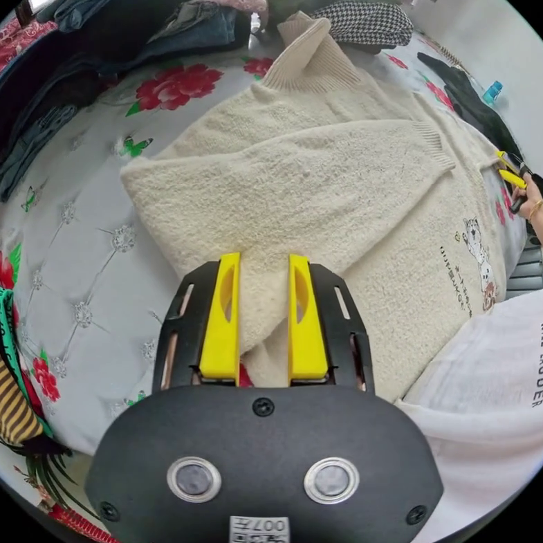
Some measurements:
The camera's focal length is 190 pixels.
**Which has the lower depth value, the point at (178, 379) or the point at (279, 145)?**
The point at (178, 379)

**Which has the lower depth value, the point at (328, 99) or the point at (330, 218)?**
The point at (330, 218)

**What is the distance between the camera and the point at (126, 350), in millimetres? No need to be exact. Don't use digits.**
One hundred ninety millimetres

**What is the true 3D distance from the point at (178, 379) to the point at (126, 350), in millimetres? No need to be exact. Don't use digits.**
Two hundred five millimetres

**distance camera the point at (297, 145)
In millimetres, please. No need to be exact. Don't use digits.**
One hundred ninety-six millimetres

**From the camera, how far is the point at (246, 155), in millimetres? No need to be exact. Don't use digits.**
One hundred eighty-five millimetres

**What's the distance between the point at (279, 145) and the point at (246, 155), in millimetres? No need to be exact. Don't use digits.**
Forty-one millimetres

